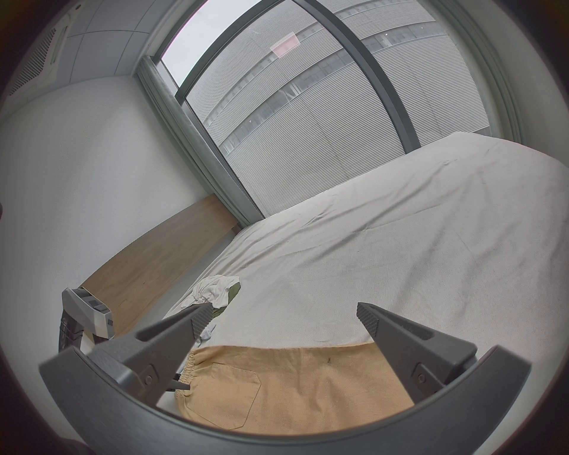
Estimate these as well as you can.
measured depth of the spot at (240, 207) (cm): 141
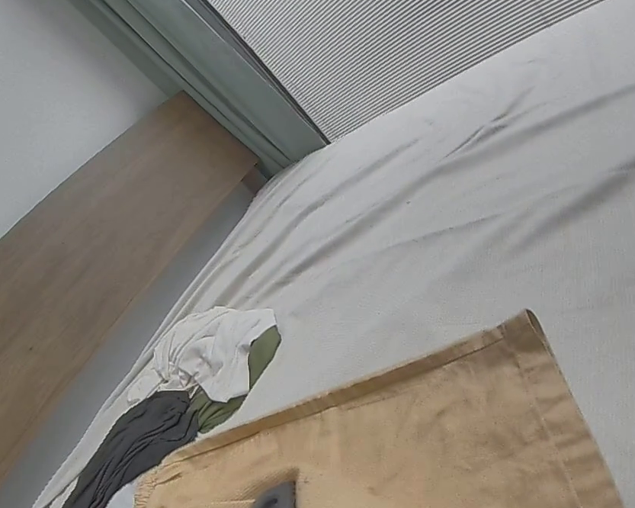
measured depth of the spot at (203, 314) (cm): 68
